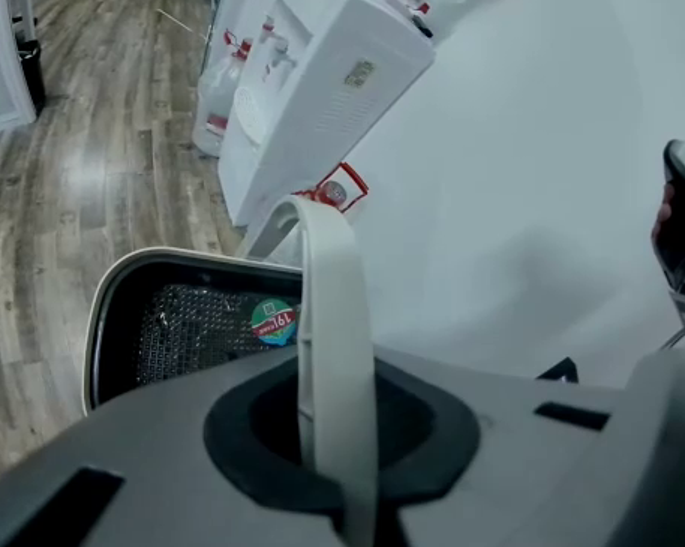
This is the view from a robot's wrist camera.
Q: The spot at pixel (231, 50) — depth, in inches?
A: 19 in
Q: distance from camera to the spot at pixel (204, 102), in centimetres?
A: 59 cm
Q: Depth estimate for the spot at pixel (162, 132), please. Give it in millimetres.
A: 720 mm
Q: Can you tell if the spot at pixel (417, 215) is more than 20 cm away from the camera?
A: yes
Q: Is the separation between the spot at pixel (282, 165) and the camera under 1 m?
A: yes
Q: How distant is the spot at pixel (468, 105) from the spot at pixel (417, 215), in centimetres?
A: 28 cm
